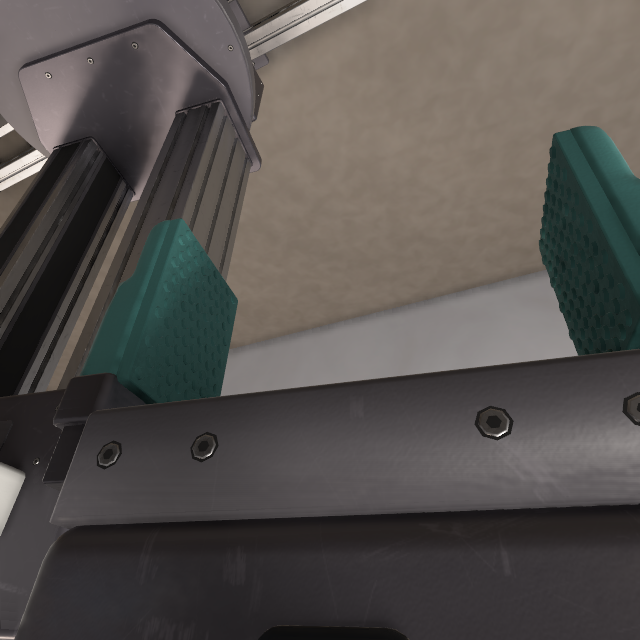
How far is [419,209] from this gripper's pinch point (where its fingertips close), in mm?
1110

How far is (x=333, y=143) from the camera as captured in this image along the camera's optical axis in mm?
1036

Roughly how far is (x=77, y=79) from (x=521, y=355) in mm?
1160

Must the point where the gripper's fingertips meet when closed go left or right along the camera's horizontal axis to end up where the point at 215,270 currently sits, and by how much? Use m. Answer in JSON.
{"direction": "left", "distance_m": 0.045}

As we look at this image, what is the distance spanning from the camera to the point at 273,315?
1.567 metres

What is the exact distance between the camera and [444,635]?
0.156ft

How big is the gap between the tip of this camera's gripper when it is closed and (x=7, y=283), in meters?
0.602

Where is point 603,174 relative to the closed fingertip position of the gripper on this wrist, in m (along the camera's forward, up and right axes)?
(-0.039, 0.004, 0.044)

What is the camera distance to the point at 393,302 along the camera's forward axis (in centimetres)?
148.7

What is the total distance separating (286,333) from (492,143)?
0.930 m

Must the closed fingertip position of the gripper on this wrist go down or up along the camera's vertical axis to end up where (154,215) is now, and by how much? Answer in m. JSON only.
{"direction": "up", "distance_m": 0.104}

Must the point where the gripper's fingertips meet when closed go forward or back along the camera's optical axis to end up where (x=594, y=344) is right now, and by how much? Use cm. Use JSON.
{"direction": "back", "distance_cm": 3.3}

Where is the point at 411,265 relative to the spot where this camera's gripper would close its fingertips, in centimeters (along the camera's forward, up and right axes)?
(121.7, 13.8, 26.1)

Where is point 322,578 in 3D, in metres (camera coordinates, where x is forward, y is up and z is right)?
(0.054, -0.031, 0.000)

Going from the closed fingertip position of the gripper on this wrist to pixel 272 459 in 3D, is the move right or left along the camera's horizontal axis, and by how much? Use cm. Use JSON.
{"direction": "left", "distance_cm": 1.9}

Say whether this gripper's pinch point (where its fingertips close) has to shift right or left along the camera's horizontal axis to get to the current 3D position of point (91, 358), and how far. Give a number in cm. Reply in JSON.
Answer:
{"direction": "left", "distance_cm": 6.3}

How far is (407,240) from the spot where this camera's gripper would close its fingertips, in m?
1.178

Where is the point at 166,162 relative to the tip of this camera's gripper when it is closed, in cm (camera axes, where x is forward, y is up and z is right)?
(51.3, 20.0, -23.1)

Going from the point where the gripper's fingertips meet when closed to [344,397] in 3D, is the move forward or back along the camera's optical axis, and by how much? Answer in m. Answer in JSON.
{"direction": "back", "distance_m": 0.060}

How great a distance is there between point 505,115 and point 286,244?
0.634 metres
